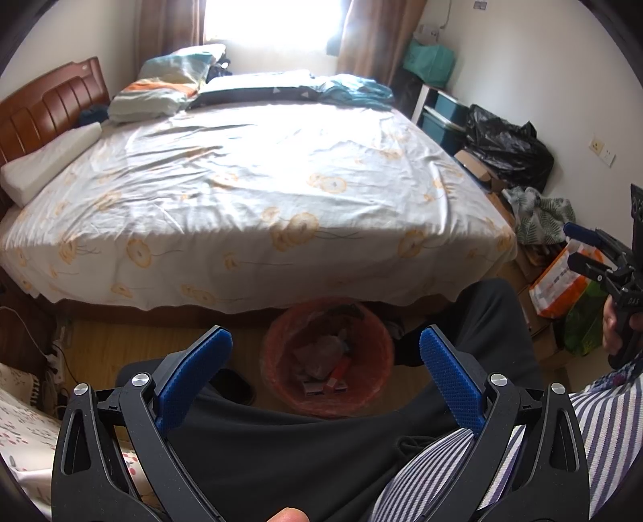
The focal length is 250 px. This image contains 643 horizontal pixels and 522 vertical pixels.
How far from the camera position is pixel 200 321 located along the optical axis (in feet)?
2.664

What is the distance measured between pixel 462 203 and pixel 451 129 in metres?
1.319

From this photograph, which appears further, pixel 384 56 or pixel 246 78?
pixel 384 56

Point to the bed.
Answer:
(257, 193)

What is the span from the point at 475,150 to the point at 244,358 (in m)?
1.823

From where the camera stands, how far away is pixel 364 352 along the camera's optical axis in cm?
68.4

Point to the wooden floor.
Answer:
(101, 341)

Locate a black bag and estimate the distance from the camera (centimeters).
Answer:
[508, 147], 105.6 centimeters

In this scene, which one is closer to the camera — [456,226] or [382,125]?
[456,226]

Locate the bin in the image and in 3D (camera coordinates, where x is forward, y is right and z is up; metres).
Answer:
[326,357], at (0.707, 0.023, -0.288)

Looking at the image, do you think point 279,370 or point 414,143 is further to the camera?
point 414,143

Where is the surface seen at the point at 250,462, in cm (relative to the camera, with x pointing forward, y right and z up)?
(19.5, -7.4, -21.7)

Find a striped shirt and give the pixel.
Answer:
(603, 418)

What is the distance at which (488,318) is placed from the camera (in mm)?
368

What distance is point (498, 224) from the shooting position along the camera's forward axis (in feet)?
1.844

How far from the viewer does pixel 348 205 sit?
0.505 m

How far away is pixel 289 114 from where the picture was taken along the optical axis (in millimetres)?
885

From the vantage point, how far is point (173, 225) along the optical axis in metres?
0.427

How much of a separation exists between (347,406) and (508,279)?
1.032 metres

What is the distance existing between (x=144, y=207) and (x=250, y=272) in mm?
298

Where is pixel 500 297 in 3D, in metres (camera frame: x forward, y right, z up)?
(0.384, 0.354, -0.069)

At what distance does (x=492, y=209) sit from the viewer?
607 millimetres
